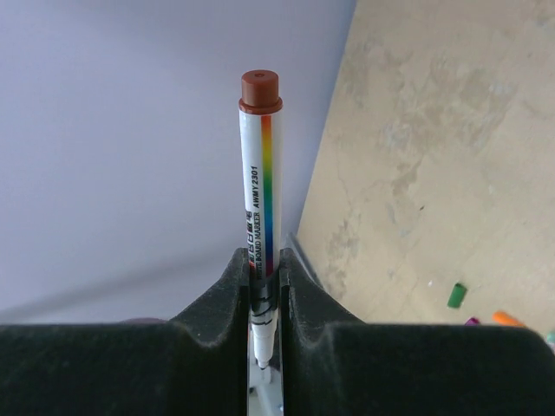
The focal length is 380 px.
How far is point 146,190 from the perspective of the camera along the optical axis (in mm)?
794

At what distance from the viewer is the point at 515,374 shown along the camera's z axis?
3.2 centimetres

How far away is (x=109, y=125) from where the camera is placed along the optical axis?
0.701 metres

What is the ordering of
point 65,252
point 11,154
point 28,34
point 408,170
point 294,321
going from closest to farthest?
point 294,321, point 408,170, point 28,34, point 11,154, point 65,252

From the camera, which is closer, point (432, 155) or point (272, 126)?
point (272, 126)

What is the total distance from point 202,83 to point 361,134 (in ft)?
1.026

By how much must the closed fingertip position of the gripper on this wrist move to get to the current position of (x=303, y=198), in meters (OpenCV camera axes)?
(0.068, -0.040, 0.764)

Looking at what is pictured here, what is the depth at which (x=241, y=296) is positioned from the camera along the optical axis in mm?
92

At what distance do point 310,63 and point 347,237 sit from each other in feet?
1.145

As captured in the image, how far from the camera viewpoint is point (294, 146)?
2.727 ft

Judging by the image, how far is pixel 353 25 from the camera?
0.683 m

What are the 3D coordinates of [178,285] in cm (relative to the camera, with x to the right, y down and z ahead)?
(-25.7, 20.1, 95.9)

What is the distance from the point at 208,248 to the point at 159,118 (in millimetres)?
344

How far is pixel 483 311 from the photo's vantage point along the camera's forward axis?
1.386 ft

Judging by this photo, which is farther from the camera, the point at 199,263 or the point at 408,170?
the point at 199,263

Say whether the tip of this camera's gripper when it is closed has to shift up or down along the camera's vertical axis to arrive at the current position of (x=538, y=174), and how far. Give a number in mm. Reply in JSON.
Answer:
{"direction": "up", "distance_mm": 50}

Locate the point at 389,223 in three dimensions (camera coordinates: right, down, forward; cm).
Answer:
(17.4, 2.4, 58.6)

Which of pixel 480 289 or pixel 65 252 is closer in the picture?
pixel 480 289

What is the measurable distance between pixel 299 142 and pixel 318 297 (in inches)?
29.86

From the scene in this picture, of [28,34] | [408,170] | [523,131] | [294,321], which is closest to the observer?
[294,321]

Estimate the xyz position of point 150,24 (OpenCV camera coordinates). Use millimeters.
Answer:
(-217, -313, 635)

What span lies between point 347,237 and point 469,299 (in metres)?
0.286

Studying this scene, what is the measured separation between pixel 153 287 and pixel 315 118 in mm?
572

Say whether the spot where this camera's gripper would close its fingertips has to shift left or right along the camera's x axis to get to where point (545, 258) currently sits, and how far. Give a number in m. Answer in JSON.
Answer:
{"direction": "right", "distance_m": 0.260}

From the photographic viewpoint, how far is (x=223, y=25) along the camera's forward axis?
0.668 metres

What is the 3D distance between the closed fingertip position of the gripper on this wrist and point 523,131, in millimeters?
354

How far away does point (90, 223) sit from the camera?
2.613 feet
